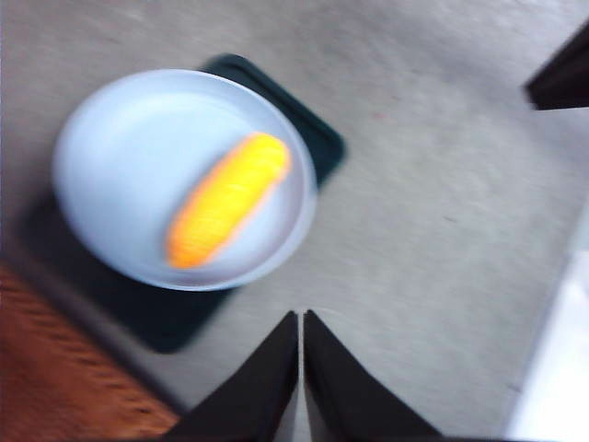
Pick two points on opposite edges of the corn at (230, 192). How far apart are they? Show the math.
Actual size ~ 14.2 cm
Edge pixels: (170, 263), (277, 138)
Apparent size = sqrt((277 - 170)**2 + (263 - 138)**2) = 165 px
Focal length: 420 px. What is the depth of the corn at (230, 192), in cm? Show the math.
Depth = focal length * actual size / apparent size = 420 * 14.2 / 165 = 36.1 cm
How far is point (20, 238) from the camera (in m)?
0.327
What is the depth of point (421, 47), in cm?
52.3
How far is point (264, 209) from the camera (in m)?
0.379
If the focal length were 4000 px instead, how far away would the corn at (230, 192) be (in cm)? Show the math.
Depth = focal length * actual size / apparent size = 4000 * 14.2 / 165 = 344.2 cm
